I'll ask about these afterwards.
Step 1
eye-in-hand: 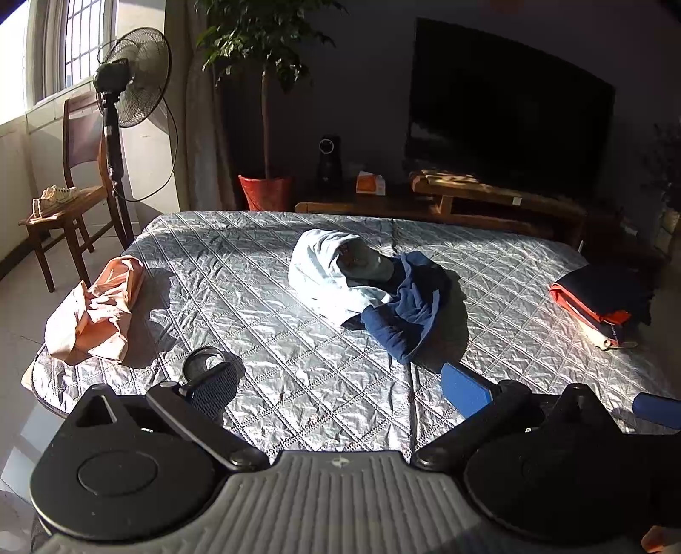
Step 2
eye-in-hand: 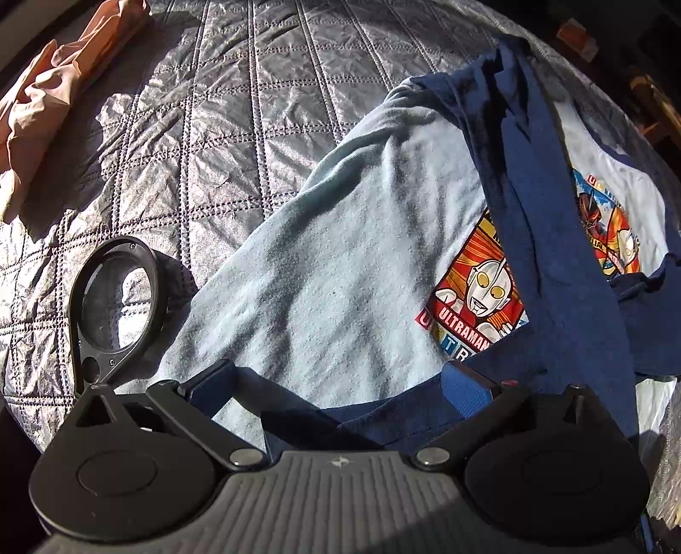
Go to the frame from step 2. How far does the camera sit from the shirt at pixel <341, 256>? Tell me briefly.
Approximately 0.162 m.
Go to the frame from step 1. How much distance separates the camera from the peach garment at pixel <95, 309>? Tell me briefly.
Estimated at 0.433 m.
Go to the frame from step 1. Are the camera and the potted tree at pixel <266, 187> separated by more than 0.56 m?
Yes.
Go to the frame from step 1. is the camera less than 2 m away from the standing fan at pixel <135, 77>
Yes.
